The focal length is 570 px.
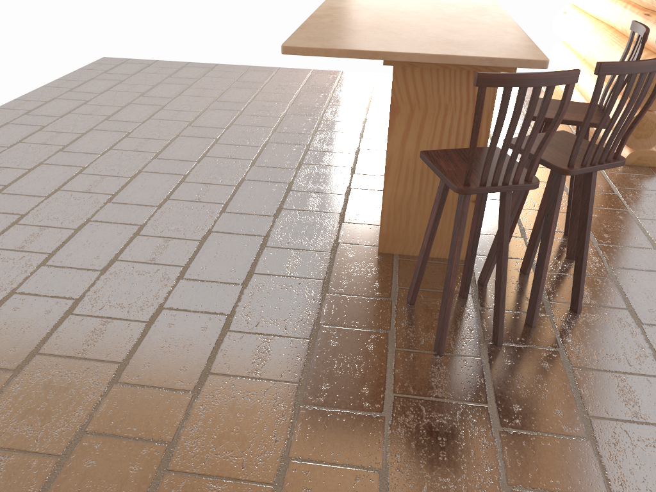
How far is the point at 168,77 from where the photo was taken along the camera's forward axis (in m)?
6.80

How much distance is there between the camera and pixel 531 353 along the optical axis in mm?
2708

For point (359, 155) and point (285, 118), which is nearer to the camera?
point (359, 155)

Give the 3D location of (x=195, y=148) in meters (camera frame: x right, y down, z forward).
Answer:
(-1.14, -0.84, 4.87)

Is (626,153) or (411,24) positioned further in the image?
(626,153)

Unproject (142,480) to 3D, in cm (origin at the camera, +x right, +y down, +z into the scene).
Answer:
(-67, 85, 206)

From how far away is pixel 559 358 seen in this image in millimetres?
2686

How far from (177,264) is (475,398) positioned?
1814 millimetres

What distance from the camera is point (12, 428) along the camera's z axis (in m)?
2.25

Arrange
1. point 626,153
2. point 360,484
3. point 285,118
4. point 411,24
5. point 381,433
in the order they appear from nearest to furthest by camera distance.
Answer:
point 360,484 < point 381,433 < point 411,24 < point 626,153 < point 285,118

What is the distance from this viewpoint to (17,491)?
2.01 meters

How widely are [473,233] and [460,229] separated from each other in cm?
39

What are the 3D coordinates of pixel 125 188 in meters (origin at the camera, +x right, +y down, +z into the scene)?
(-1.48, -0.42, 4.15)

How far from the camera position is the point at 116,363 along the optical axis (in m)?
2.58

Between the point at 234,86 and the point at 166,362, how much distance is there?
4644 mm

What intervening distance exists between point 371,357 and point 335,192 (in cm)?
178

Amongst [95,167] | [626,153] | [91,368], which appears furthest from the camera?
[626,153]

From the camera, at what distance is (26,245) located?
343 cm

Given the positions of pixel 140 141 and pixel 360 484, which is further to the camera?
pixel 140 141

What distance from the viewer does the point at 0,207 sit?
3847 millimetres

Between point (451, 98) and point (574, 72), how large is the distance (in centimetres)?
93

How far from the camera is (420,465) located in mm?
2149

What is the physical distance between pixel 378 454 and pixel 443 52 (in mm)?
1744
